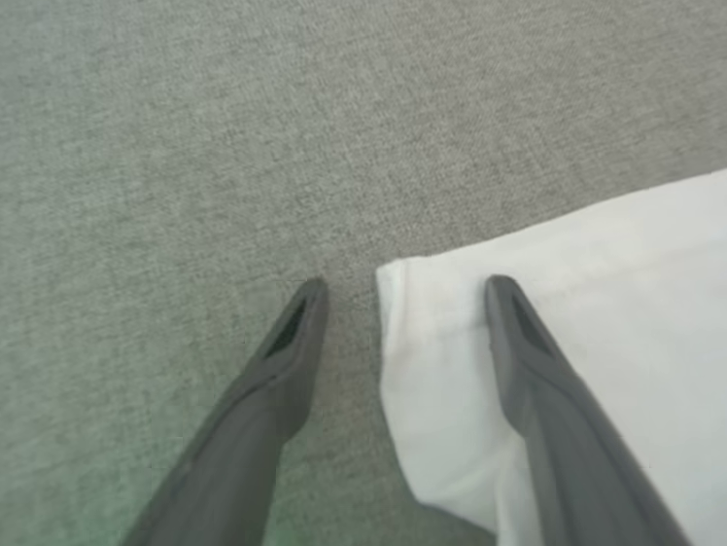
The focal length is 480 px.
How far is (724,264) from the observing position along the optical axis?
0.339 ft

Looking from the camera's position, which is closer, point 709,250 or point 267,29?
point 709,250

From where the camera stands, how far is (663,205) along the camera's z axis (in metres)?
0.11

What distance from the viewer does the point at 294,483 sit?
9.2 cm

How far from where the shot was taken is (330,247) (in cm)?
10.8

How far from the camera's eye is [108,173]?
0.12m

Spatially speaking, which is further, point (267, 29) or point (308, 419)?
point (267, 29)

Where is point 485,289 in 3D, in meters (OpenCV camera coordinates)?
(0.028, 0.004, 0.104)

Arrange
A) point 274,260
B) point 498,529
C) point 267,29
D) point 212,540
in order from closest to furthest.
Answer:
point 212,540
point 498,529
point 274,260
point 267,29

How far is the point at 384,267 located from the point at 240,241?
0.03m

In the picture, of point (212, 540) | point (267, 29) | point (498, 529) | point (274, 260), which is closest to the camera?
point (212, 540)

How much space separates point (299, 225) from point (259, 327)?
0.03 meters

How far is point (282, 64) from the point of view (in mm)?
129

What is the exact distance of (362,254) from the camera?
10.7 centimetres

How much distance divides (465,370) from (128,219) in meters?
0.08

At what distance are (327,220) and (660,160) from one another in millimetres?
85

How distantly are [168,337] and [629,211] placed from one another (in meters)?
0.11

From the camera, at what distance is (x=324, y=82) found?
0.413ft

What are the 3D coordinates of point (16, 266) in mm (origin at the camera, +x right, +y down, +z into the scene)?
(-78, -1, 110)

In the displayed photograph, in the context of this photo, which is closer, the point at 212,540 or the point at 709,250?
the point at 212,540

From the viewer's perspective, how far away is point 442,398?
0.10 m

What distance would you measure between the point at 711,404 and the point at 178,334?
0.11 m

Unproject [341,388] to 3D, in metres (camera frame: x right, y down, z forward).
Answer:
(-0.004, 0.024, 0.098)
